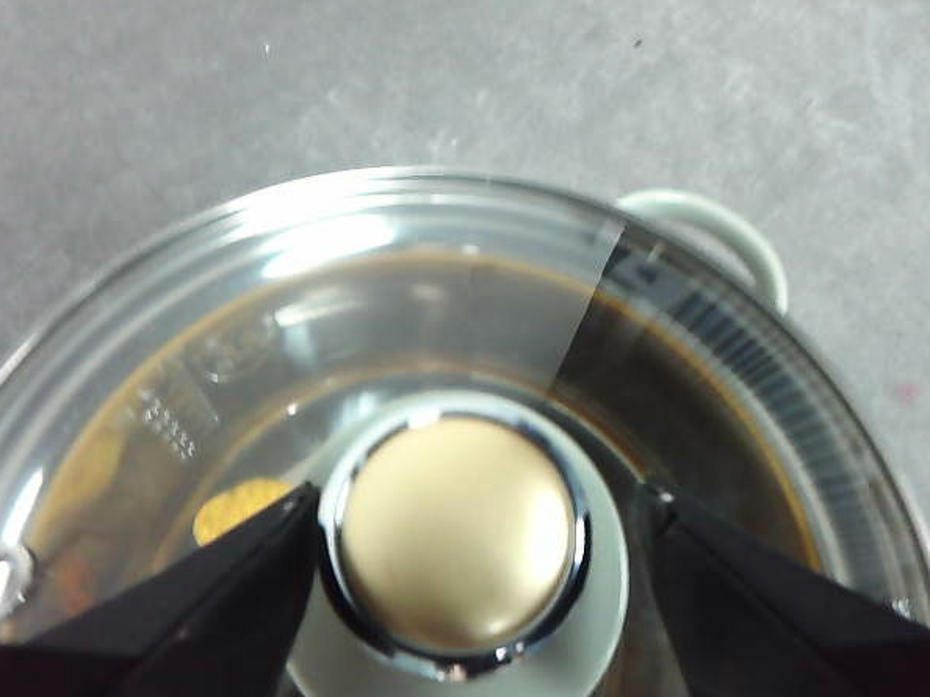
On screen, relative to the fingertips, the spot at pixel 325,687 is lower.
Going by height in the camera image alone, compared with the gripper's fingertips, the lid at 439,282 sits higher.
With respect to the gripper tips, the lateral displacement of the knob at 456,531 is 4 mm to the left.
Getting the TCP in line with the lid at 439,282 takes 13 mm to the left and 15 mm up.
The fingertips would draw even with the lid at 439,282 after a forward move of 108 mm.
